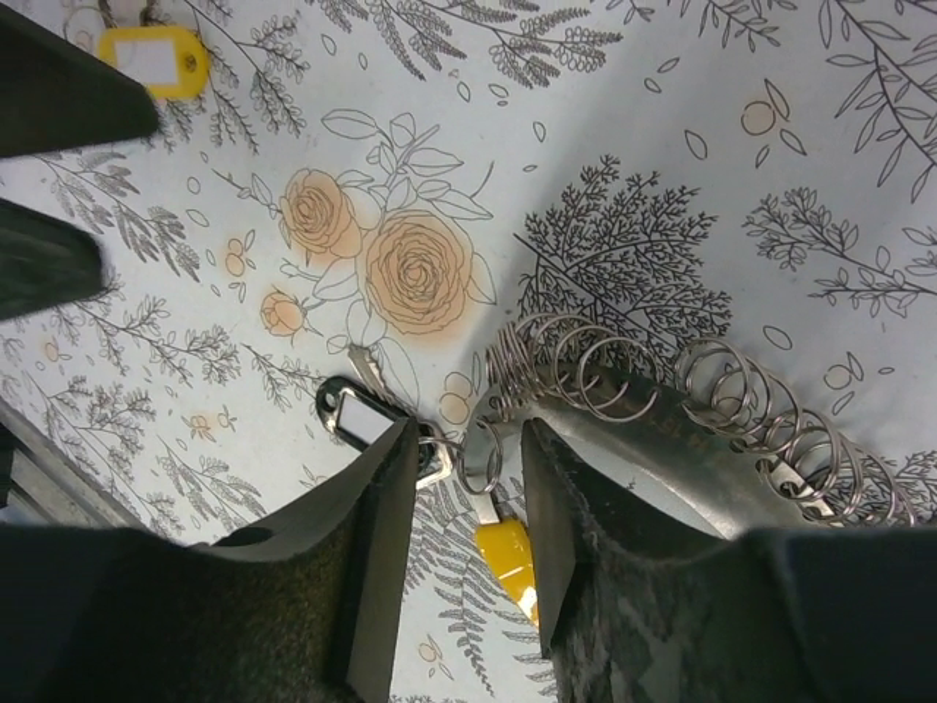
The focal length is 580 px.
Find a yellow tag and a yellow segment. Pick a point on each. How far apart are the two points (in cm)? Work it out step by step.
Yellow tag: at (164, 57), depth ≈ 19.3 cm
Yellow segment: at (502, 542), depth ≈ 18.2 cm
Offset across the image ≈ 19.8 cm
Depth offset = 19.3 − 18.2 = 1.1 cm
Straight-line distance = √(offset across the image² + depth offset²) = √(19.8² + 1.1²) = 19.8 cm
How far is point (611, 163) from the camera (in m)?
0.147
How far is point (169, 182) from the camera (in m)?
0.210
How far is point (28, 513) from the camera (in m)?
0.311
